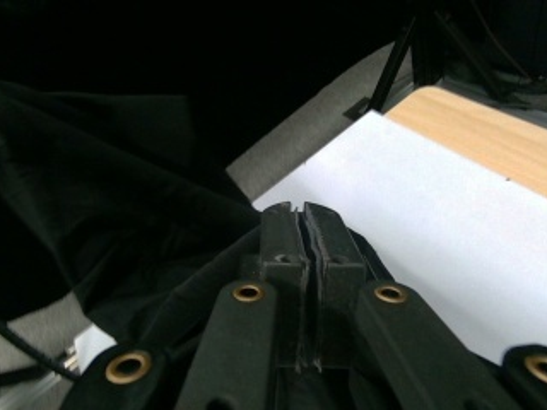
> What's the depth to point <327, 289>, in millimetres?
Roughly 79 millimetres.
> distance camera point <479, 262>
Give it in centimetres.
Roughly 35.2 centimetres.
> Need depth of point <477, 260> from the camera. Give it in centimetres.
Roughly 35.3 centimetres.
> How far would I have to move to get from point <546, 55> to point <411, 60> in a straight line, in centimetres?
Roughly 42.5 centimetres.
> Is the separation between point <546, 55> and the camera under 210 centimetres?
Yes.
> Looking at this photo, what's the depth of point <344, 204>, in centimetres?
Roughly 44.3 centimetres.
